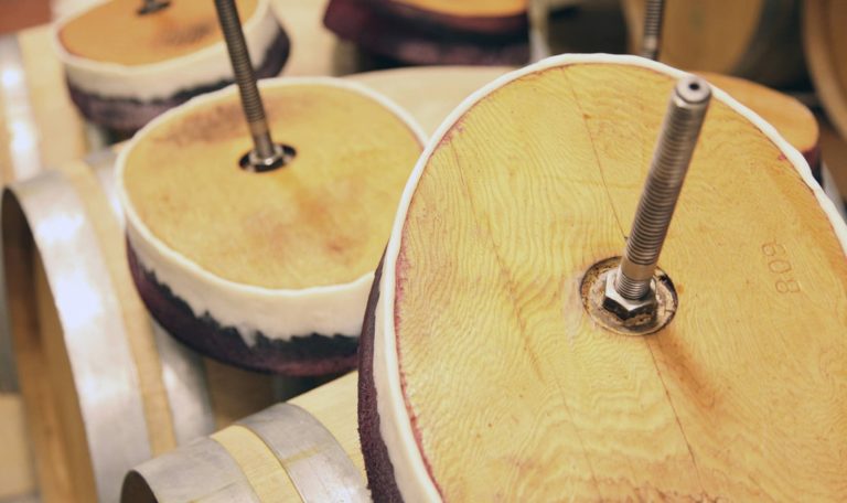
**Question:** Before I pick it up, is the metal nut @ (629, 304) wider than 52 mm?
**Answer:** no

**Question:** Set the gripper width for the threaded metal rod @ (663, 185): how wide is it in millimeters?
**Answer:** around 18 mm

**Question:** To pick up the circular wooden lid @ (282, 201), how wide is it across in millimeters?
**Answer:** around 233 mm

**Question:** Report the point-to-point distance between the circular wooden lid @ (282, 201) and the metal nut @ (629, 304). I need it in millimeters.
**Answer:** around 386 mm

